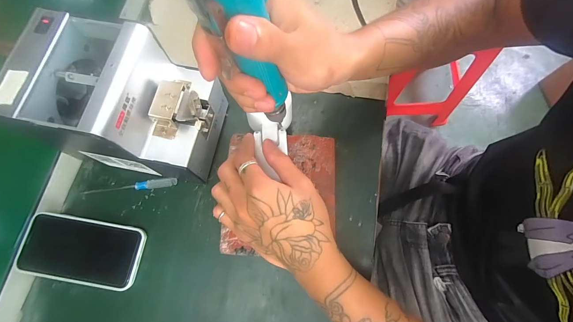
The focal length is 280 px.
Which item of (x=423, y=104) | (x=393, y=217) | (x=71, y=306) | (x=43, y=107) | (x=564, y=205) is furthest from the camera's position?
(x=423, y=104)

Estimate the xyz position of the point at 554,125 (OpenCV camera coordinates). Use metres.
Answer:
(0.254, -0.034, 0.269)

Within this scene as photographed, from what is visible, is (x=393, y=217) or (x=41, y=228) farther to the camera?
(x=393, y=217)

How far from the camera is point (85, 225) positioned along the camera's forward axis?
1.125 feet

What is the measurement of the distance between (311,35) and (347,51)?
47mm

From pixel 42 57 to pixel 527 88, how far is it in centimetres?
155.7

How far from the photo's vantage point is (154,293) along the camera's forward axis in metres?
0.333

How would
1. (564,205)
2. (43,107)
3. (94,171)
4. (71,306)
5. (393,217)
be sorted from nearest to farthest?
(564,205)
(43,107)
(71,306)
(94,171)
(393,217)

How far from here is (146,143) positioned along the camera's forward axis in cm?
30.4

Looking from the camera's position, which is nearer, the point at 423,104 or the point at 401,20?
the point at 401,20

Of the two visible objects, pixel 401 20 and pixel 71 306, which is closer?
pixel 401 20

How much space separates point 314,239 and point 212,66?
0.172 meters

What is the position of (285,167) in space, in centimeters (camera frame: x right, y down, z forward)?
(-0.1, 0.7, 28.9)

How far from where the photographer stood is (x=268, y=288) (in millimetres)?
336

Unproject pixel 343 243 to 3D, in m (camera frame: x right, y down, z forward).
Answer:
(0.071, 0.104, 0.347)

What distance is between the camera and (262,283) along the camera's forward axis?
33.8 centimetres

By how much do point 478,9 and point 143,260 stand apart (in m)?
0.479

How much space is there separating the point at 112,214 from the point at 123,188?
0.035 m

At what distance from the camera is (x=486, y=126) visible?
115.9 centimetres

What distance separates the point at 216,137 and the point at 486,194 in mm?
375

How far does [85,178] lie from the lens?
37.2 cm

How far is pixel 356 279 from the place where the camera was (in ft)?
0.851

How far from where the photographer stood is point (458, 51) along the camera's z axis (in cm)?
33.8
